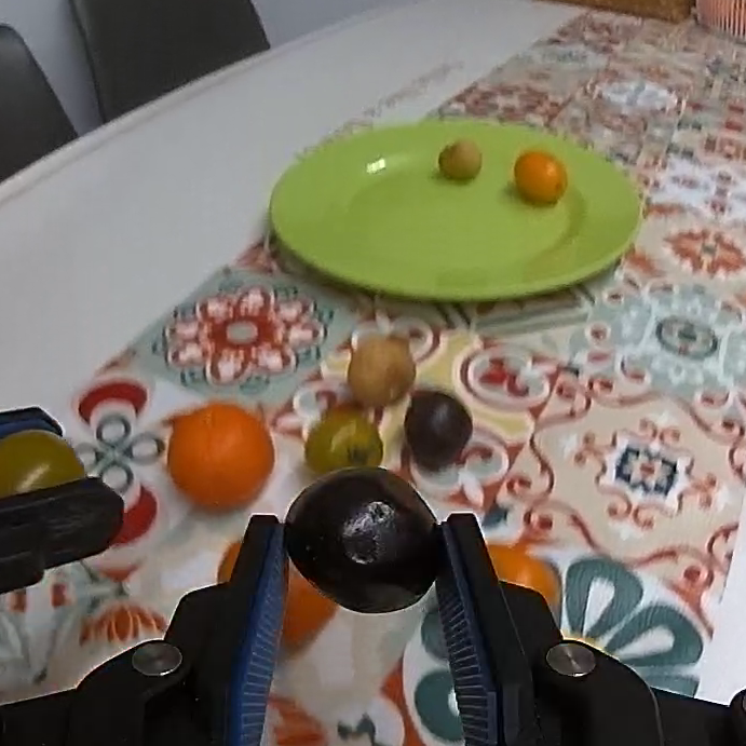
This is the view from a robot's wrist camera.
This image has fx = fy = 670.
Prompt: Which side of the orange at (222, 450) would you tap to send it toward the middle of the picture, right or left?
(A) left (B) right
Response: (A) left

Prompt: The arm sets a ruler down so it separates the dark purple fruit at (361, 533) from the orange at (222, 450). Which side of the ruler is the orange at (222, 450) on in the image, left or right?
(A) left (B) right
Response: (A) left

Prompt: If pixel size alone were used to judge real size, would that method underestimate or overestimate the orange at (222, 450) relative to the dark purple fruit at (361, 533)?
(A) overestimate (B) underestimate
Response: (B) underestimate

